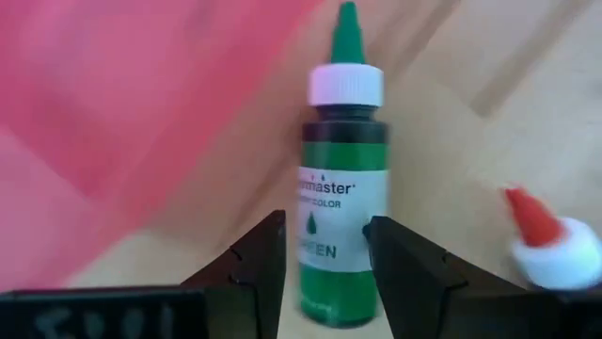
On a mirror-reversed display of this view, which side of the red-tipped bottle seen at <547, 247> would the green food coloring bottle seen at <340, 203> show up on, left or right?
=> right
To line up the gripper with the red-tipped bottle seen at <547, 247>, which way, right or left, should the red-tipped bottle seen at <547, 247> be moved in the camera's view?
=> left
